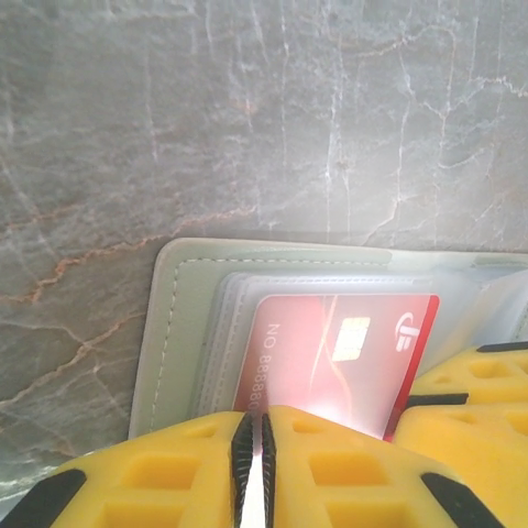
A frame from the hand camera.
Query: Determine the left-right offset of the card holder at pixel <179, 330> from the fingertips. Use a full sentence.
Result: Lining my fingers up with the card holder at pixel <179, 330> takes a sideways move of 14 millimetres left.
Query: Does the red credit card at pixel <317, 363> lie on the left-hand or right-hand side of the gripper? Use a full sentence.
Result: From the hand's current position, the red credit card at pixel <317, 363> is to the right.
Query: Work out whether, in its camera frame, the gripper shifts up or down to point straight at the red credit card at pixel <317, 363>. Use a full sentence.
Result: For pointing at the red credit card at pixel <317, 363>, the required shift in the wrist image is up.
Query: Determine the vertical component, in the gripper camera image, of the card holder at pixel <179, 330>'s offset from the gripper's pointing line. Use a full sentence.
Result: Relative to where the jaws point in the wrist view, the card holder at pixel <179, 330> is 25 millimetres up.
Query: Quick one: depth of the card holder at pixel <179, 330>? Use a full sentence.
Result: Seen from the camera, the card holder at pixel <179, 330> lies at a depth of 82 millimetres.
